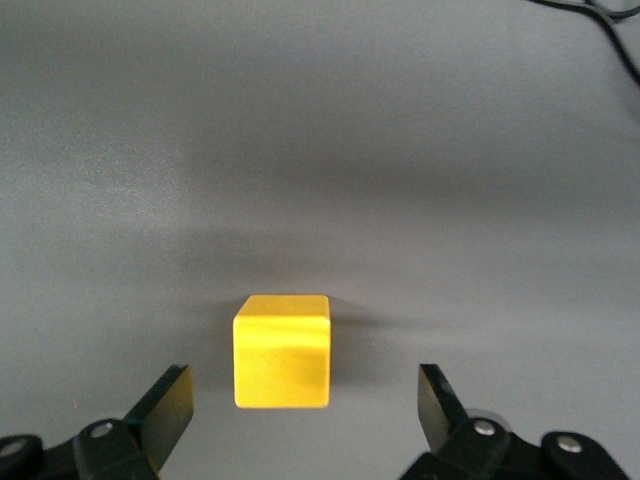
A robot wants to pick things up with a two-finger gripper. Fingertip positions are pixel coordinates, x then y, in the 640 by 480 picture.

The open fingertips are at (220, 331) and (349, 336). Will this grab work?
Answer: Yes

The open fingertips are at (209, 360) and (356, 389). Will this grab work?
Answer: Yes

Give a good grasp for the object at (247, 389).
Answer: [[224, 344], [346, 343]]

